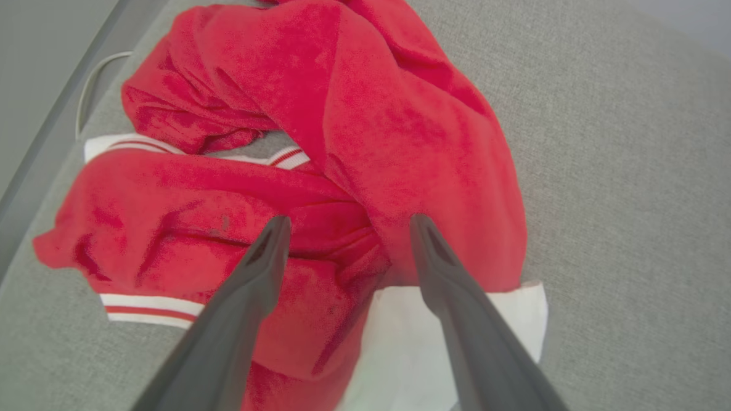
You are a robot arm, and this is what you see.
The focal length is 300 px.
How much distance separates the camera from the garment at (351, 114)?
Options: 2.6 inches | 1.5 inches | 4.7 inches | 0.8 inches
4.7 inches
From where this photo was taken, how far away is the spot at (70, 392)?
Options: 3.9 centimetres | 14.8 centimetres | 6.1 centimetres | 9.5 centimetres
14.8 centimetres
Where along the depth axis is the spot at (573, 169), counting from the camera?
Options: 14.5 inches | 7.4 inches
7.4 inches
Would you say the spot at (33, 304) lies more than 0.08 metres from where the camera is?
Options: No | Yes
Yes
